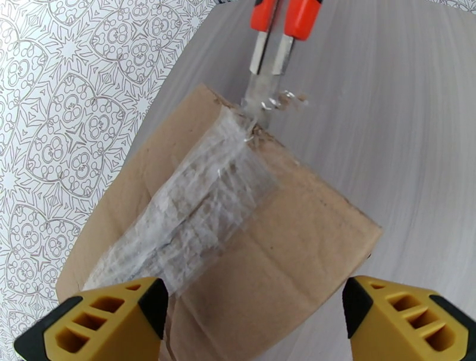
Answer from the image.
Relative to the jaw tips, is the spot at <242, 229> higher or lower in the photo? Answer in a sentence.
In the photo, the spot at <242, 229> appears higher than the jaw tips.
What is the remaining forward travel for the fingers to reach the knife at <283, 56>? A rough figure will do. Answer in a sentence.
In the pointing direction, the distance still to close between the jaws and the knife at <283, 56> is 5 centimetres.
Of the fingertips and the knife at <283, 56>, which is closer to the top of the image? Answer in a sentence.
The knife at <283, 56> is closer to the top edge than the fingertips.
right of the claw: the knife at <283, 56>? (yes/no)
Yes.
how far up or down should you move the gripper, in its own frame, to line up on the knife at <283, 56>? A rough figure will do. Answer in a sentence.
The TCP, moving up or down in the end effector's frame to center on the knife at <283, 56>, needs to go 8 centimetres up.
